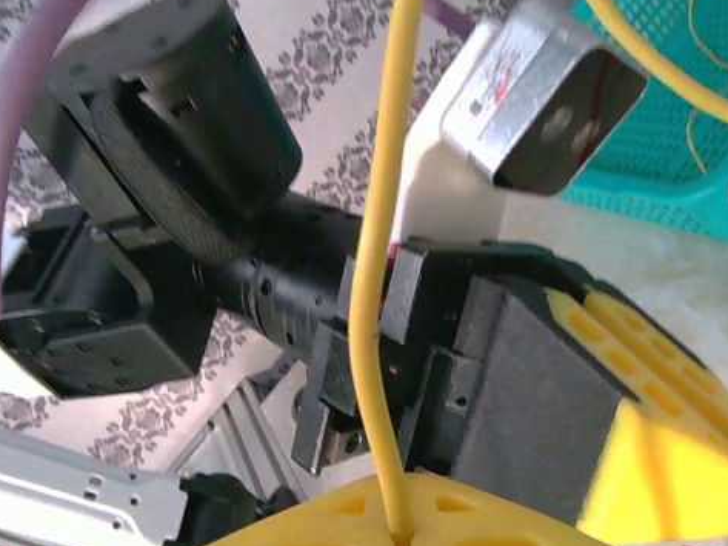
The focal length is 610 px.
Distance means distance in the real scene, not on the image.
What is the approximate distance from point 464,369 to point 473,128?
0.062m

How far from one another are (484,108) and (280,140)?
72mm

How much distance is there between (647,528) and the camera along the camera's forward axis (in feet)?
0.408

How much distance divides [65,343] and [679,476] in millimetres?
202

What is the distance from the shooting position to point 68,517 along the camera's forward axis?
1.315ft

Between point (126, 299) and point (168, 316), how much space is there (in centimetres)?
1.7

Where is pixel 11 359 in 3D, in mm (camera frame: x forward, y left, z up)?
(240, 137, -34)

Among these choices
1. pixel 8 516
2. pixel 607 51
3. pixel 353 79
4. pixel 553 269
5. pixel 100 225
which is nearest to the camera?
pixel 607 51

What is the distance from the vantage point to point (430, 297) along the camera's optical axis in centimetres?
14.8

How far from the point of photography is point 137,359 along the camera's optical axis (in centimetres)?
22.5

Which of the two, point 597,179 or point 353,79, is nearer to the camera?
point 597,179

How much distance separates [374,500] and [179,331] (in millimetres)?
159

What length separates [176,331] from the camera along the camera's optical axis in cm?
22.2

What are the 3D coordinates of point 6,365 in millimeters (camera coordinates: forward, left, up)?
(244, 141, -37)

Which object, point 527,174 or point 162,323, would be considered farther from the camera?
point 162,323

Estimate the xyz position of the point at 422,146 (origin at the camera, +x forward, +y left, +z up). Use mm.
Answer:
(169, -16, 35)

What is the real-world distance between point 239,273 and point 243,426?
0.573 meters

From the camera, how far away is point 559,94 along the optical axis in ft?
0.473

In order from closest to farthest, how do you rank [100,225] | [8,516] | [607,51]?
1. [607,51]
2. [100,225]
3. [8,516]

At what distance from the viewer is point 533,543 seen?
0.225 ft

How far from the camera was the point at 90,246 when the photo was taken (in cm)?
23.4

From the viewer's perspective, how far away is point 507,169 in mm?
155

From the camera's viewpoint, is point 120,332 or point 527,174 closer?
point 527,174
